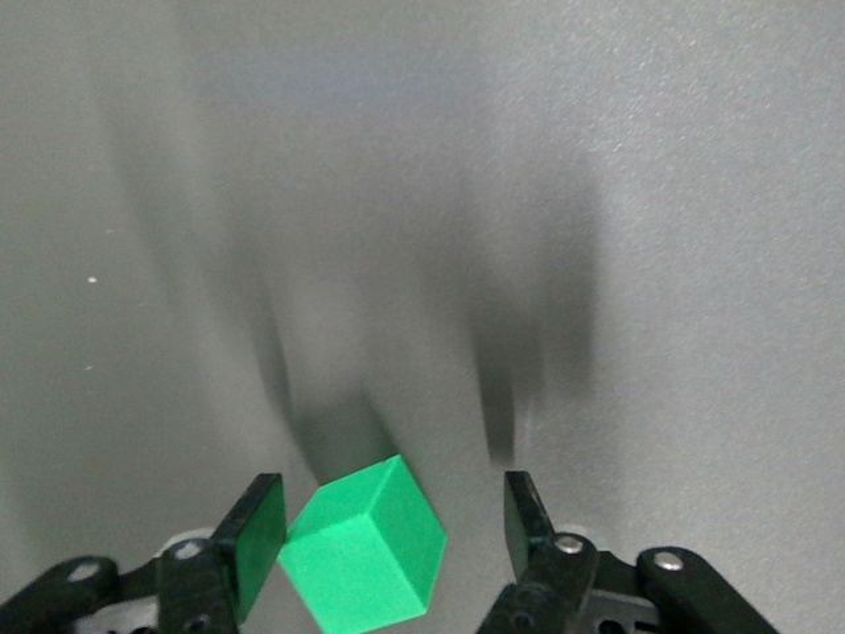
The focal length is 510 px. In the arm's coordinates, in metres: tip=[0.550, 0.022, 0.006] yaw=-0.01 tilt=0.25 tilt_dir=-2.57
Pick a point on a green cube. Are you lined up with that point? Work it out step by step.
Green cube: at (362, 554)
Going straight down, the gripper lands at: (394, 516)
Error right in the image ≈ -0.002 m
Error up in the image ≈ 0.005 m (measured in the arm's xy plane; from this camera angle, the point appears below the landing spot)
Image right, in the arm's axes = (cos(yaw), sin(yaw)) = (cos(-0.01), sin(-0.01)) = (1.000, -0.010)
Image up, in the arm's axes = (-sin(yaw), cos(yaw)) = (0.010, 1.000)
Move = error right × image right + error up × image up = -0.002 × (1.000, -0.010) + 0.005 × (0.010, 1.000) = (-0.002, 0.005) m
Target = tip + move = (0.550, 0.022) + (-0.002, 0.005) = (0.548, 0.027) m
Length of the move = √((-0.002)² + 0.005²) = 0.005 m
Lined up (within 0.02 m)? 0.005 < 0.02, so yes
